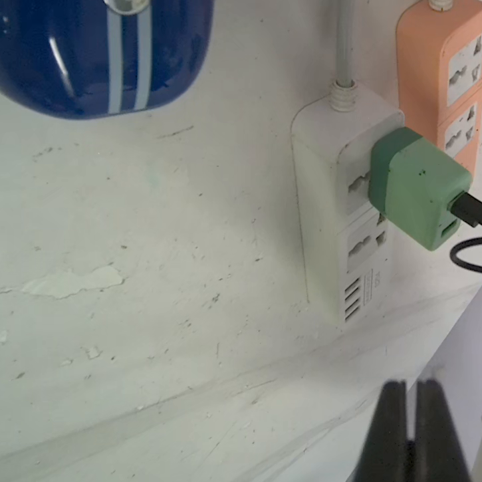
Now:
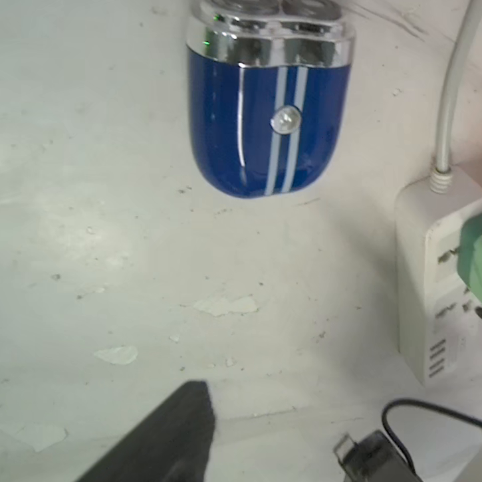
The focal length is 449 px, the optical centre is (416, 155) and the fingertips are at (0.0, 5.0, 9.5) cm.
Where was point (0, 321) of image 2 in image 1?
out of view
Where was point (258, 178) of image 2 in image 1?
[93, 87]
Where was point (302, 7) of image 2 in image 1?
out of view
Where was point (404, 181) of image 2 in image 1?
[300, 100]
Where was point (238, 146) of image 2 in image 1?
[51, 36]
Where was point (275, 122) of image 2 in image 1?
out of view
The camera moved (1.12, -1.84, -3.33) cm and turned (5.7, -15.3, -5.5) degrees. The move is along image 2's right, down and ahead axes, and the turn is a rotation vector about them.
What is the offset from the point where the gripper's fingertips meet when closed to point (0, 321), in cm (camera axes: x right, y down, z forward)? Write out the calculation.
Match in image 1: out of view, so can't triangulate
Estimated depth ≈ 16.7 cm
Right of the camera ≈ -15.5 cm
Down from the camera ≈ 5.8 cm
Offset = (right, down, depth) − fingertips = (-15.5, 5.8, 16.7) − (0.0, 5.0, 9.5) = (-15.5, 0.8, 7.2) cm
Between the fingers? no
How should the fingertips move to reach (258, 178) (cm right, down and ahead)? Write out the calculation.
Match in image 1: (93, 87)
Lens distortion: small
With the camera's turn undone = (93, 87) rotated by (-5.7, 15.3, 5.5) degrees = (256, 117)
Shift in y = 117 − 178 = -61 px
Pixels from centre = 117 − 155 = -38 px
Depth = (focal length × move down − pixels from centre × move ahead) / shift = (449 × (-1.84) − (-38) × (-3.33)) / (-61) = (-826.16 − 126.54) / (-61) = -952.7 / (-61) = 15.6 cm
Right of the camera = (x − centre x) × depth / focal length = (258 − 416) × 15.6 / 449 = -5.5 cm
Down from the camera = (y − centre y) × depth / focal length = (178 − 155) × 15.6 / 449 = 0.8 cm
Offset = (right, down, depth) − fingertips = (-5.5, 0.8, 15.6) − (0.0, 5.0, 9.5) = (-5.5, -4.2, 6.1) cm
Between the fingers? no
